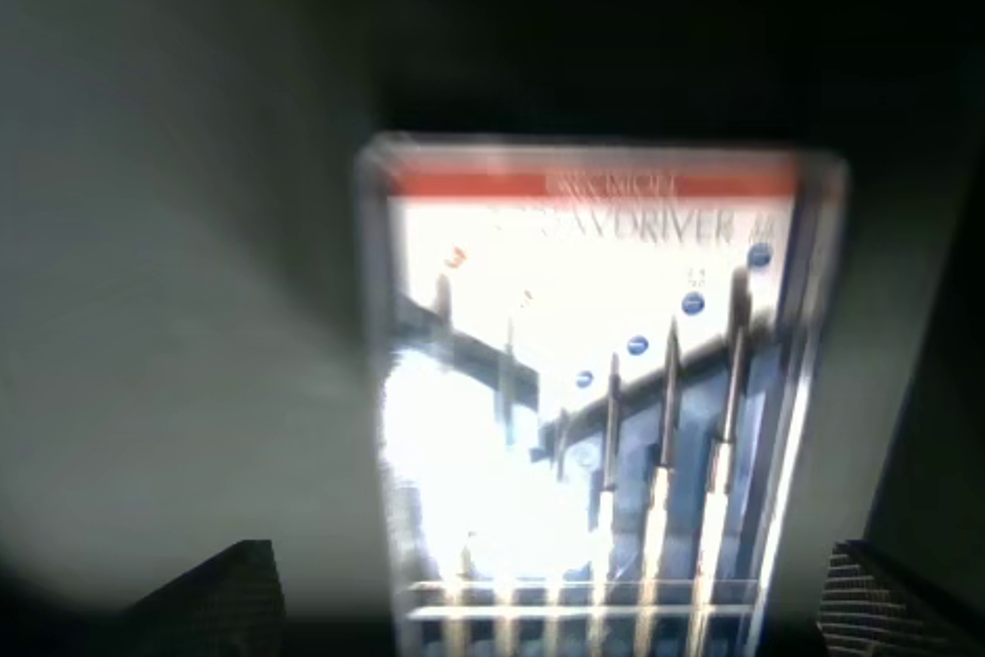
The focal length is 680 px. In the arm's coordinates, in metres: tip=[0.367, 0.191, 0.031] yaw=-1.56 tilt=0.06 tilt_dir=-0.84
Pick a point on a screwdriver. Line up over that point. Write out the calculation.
Screwdriver: at (737, 329)
Where the gripper would land: (539, 449)
Offset right in the image: about 0.035 m
Offset up in the image: about 0.025 m
Image right, in the arm's axes = (cos(yaw), sin(yaw)) = (cos(-1.56), sin(-1.56)) = (0.011, -1.000)
Image up, in the arm's axes = (-sin(yaw), cos(yaw)) = (1.000, 0.011)
Move = offset right * image right + offset up * image up = 0.035 * (0.011, -1.000) + 0.025 * (1.000, 0.011) = (0.025, -0.035) m
Goal = tip + move = (0.367, 0.191) + (0.025, -0.035) = (0.392, 0.156) m
Distance to move = sqrt(0.025^2 + (-0.035)^2) = 0.043 m
Lined up to begin with (within 0.02 m)? 0.043 >= 0.02, so no
